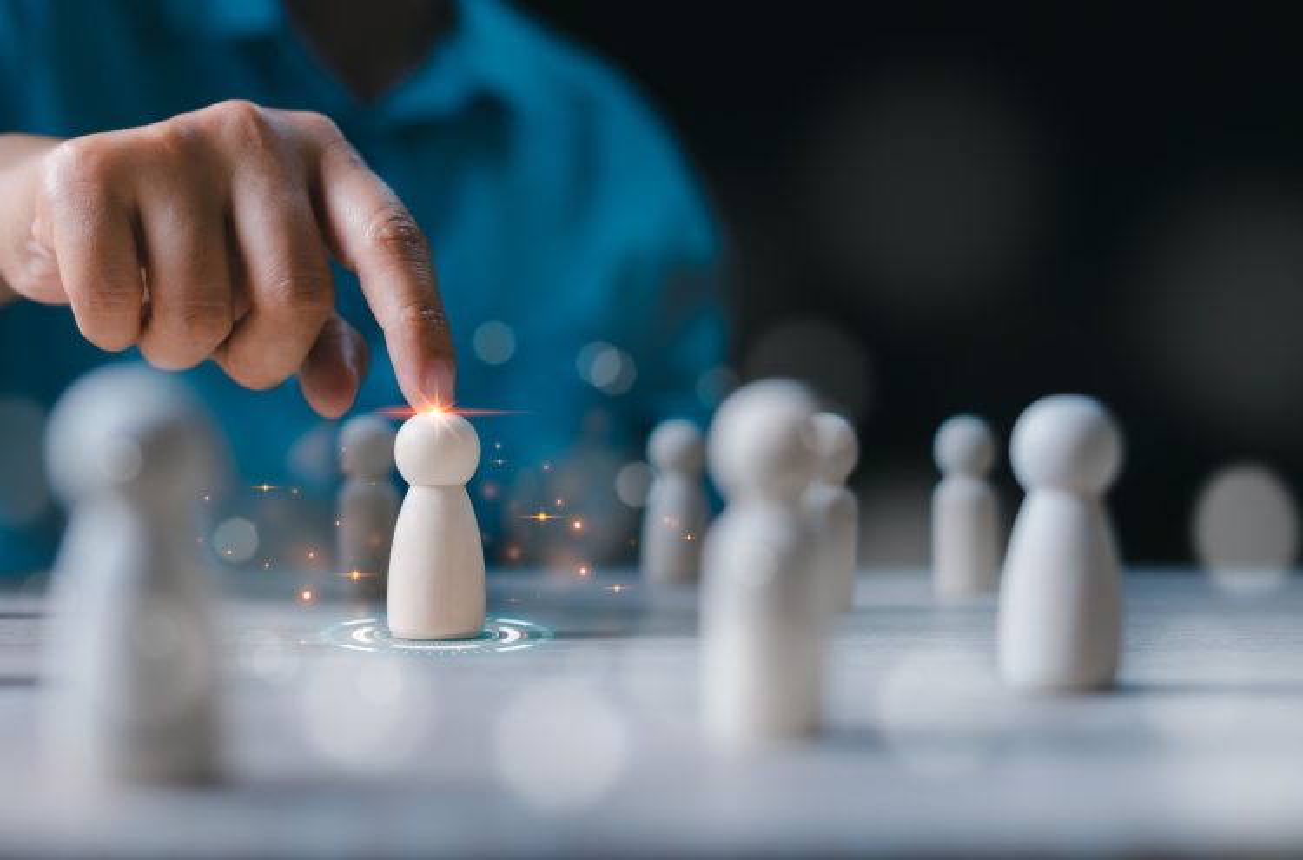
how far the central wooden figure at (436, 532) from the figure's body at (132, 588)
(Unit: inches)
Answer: 4.9 in
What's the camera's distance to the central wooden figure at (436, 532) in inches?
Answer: 16.8 in
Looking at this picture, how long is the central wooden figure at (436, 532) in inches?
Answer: 2.1 in
